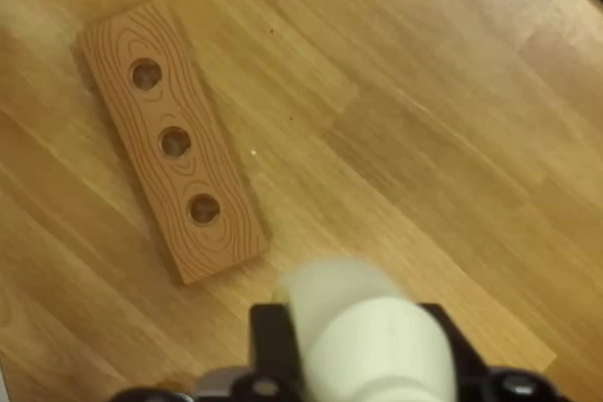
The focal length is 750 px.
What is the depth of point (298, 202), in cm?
32.4
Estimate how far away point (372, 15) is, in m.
0.315
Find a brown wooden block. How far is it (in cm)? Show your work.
Position in the image: (136, 49)
Endpoints: (120, 15), (228, 267)
Size in the image = sqrt((228 - 120)^2 + (267 - 15)^2) = 274 px
Physical size ≈ 11.4 cm
Depth = focal length * physical size / size in the image = 750 * 11.4 / 274 = 31.2 cm
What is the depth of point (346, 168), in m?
0.322
